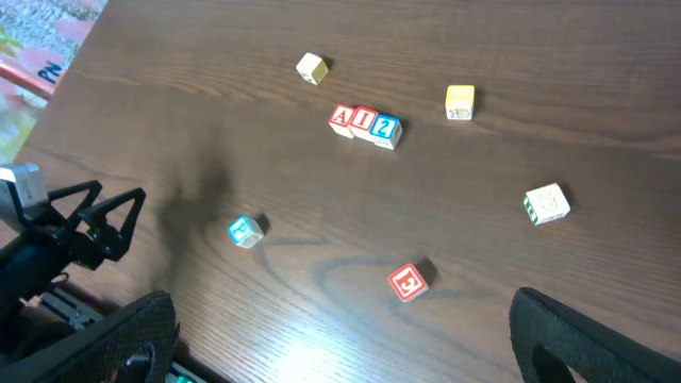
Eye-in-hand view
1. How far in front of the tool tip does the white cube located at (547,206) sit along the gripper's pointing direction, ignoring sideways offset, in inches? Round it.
9
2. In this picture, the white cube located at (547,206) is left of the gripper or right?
right
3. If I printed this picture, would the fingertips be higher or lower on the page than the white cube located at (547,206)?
lower
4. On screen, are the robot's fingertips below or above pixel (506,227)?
below
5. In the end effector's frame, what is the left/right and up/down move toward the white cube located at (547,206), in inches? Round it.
8 right, 3 down
